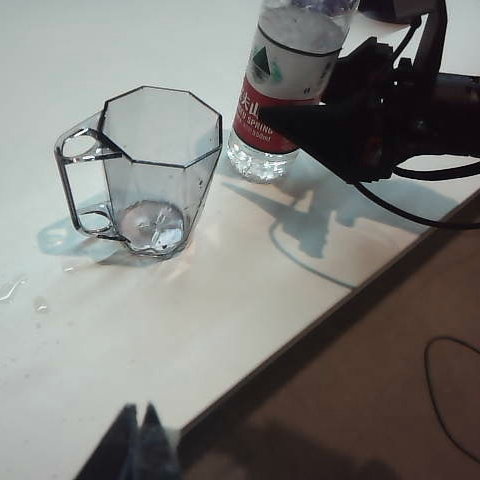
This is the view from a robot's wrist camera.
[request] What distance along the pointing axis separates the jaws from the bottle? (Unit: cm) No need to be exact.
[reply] ~28 cm
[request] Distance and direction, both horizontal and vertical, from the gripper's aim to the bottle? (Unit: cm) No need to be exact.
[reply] 8 cm to the right, then 2 cm up
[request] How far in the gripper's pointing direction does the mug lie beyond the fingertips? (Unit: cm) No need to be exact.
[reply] ~19 cm
